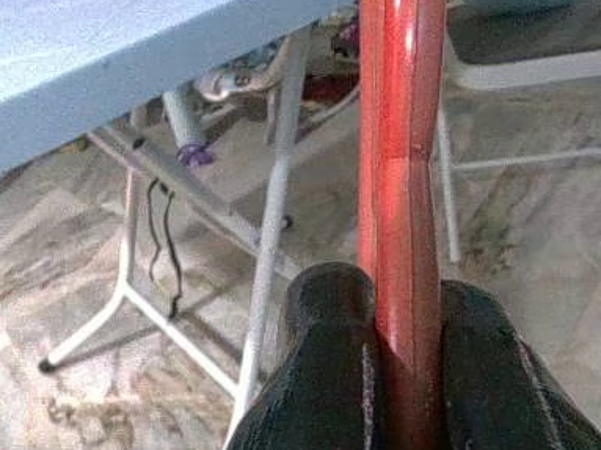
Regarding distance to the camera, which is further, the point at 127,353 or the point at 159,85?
the point at 127,353

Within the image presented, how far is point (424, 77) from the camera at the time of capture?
8.8 cm

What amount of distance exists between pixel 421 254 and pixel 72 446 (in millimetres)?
1106

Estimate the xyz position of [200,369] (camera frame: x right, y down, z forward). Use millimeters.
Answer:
(-176, 257, 1129)

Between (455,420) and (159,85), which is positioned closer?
(455,420)

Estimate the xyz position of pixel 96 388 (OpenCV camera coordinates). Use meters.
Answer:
(-0.360, 0.291, 1.141)

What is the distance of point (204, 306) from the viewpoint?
1.265m

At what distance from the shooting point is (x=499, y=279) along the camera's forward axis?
1168mm

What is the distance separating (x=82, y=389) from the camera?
1.145 m

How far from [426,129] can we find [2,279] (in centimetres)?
153.7

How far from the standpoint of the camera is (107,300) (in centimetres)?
133.6

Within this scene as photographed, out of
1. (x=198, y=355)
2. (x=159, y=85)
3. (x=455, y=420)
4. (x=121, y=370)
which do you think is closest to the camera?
(x=455, y=420)

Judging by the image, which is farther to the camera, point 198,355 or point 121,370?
point 121,370

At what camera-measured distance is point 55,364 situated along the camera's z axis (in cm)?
119.2

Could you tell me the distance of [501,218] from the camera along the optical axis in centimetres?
131.4

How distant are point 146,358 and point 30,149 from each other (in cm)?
83.1

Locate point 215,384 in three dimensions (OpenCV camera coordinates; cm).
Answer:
(-14.5, 27.7, 109.5)

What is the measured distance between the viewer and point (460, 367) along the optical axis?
67 mm

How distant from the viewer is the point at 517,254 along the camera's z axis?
121.6 centimetres

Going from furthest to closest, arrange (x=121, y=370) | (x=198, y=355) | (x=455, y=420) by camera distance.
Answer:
(x=121, y=370) > (x=198, y=355) > (x=455, y=420)

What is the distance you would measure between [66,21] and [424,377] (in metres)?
0.478

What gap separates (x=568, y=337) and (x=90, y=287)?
0.963 metres

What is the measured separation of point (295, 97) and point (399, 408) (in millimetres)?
702
